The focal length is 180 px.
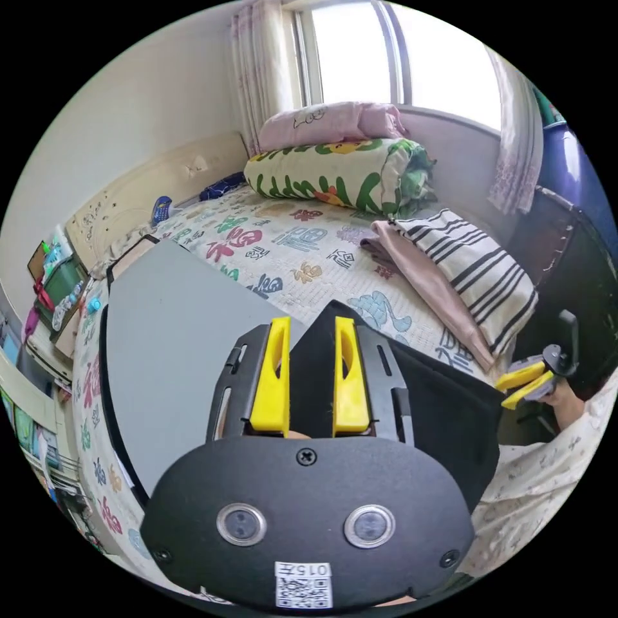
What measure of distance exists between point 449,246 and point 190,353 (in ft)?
2.518

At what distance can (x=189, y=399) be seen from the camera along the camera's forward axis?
32.7 cm

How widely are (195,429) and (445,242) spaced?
0.778 metres

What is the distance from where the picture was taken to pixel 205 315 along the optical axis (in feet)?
1.583

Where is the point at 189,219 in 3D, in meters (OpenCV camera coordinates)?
(-1.048, -0.820, 1.226)

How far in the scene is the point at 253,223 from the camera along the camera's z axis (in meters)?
0.894

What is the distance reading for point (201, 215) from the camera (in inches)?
47.90

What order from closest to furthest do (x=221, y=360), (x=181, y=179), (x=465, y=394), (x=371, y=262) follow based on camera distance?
1. (x=465, y=394)
2. (x=221, y=360)
3. (x=371, y=262)
4. (x=181, y=179)

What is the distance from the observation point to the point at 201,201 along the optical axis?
63.63 inches

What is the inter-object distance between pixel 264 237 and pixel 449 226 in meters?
0.756

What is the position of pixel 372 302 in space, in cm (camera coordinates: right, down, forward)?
(16.5, -3.4, 46.8)

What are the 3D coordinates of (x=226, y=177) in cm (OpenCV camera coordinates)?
(-110.2, -178.1, 180.1)

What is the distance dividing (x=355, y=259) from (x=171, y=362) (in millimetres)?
641

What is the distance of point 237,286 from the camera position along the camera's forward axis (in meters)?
0.545

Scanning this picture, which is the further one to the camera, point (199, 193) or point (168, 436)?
point (199, 193)

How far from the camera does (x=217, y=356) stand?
1.292 ft

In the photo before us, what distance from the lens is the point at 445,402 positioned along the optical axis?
271 mm

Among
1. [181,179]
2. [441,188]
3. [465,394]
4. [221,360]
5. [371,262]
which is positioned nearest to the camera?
[465,394]

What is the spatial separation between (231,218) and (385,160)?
0.955 m

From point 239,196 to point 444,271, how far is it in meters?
1.811

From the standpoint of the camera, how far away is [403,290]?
1.593ft

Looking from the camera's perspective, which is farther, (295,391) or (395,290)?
(395,290)

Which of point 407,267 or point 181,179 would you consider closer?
point 407,267
